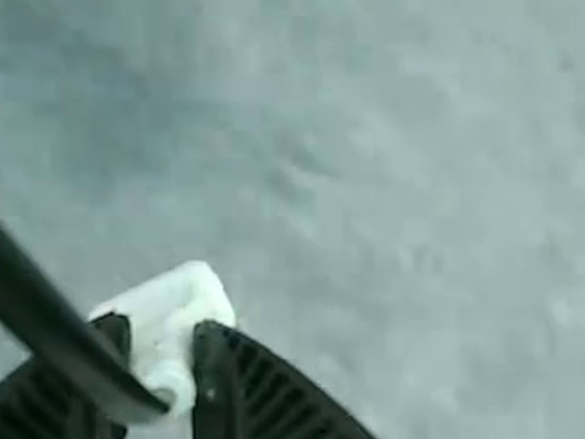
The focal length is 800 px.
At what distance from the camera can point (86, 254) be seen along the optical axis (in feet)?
0.589

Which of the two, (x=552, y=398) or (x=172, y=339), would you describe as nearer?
(x=172, y=339)

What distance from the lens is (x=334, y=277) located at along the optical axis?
185 millimetres

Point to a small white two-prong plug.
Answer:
(170, 318)

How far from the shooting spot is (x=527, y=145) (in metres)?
0.187

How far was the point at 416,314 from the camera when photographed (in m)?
0.187

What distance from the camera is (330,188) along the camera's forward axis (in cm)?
18.3

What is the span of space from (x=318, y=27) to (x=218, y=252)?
0.056 m

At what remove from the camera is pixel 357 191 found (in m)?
0.184

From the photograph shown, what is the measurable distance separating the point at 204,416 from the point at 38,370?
0.025m

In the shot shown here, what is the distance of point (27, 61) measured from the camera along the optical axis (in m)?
0.175

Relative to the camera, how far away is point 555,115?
187 mm

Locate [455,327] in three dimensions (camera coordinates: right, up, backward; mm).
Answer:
(37, -24, -188)

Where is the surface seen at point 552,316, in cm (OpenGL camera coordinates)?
(5.9, -2.2, -19.0)

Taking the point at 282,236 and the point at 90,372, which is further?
the point at 282,236

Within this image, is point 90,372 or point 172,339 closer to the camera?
point 90,372

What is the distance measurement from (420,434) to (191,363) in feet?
0.270

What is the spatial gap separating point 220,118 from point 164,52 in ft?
0.063
